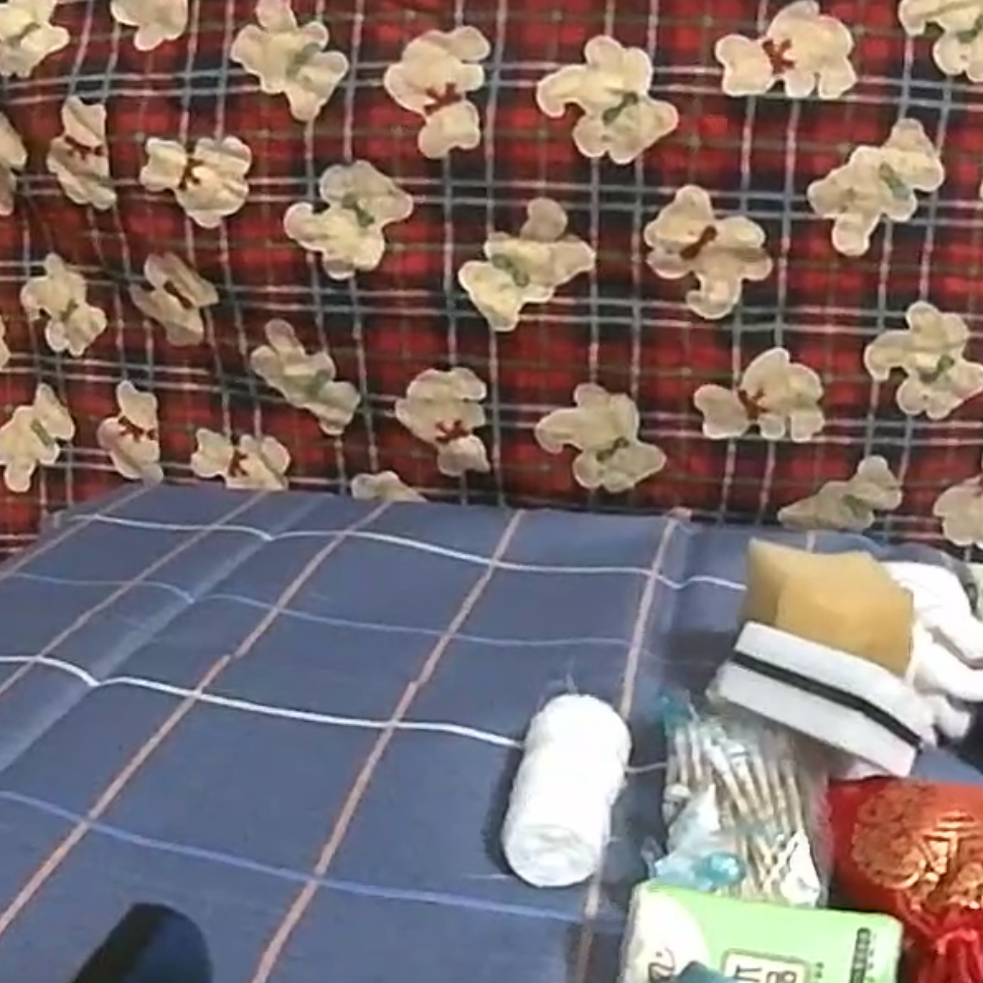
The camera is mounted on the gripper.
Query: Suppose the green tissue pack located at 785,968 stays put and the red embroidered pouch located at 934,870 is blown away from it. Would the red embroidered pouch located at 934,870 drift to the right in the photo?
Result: yes
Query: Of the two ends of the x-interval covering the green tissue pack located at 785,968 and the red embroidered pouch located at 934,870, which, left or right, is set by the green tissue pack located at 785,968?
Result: left
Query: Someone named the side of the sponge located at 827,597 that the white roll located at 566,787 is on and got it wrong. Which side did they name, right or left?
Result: right
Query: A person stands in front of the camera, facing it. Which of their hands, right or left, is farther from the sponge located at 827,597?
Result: right
